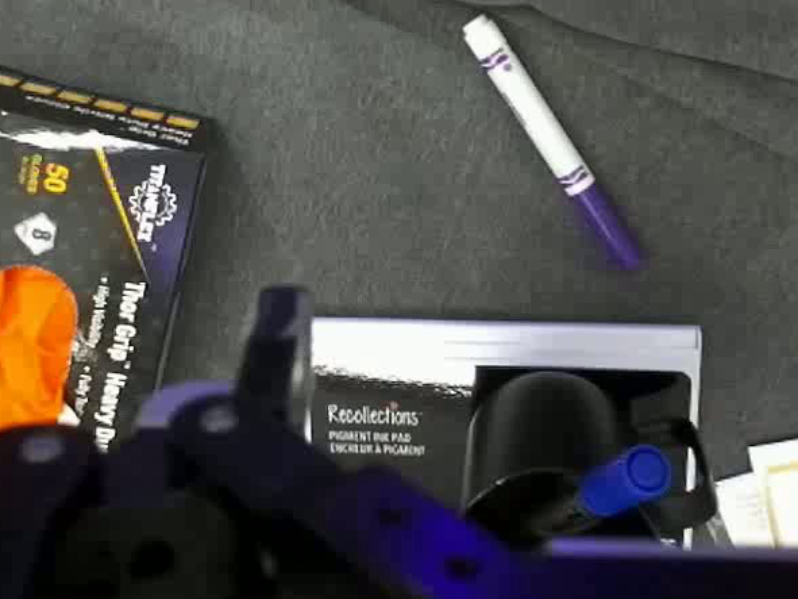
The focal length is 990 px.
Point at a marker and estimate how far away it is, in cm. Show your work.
Position in the image: (500, 62)
Edge pixels: (473, 21), (633, 268)
Size in pixels = sqrt((633 - 473)^2 + (268 - 21)^2) = 294 px
Actual size: about 13.7 cm
Distance from the camera = focal length * actual size / size in pixels = 990 * 13.7 / 294 = 46.1 cm
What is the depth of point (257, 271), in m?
0.506
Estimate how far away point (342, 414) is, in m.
0.505
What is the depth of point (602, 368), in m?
0.472
